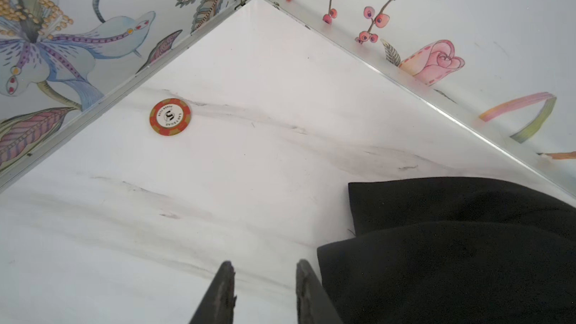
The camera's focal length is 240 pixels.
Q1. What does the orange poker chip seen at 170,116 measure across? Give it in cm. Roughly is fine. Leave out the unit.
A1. 4

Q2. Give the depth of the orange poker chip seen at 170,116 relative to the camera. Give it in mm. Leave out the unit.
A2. 242

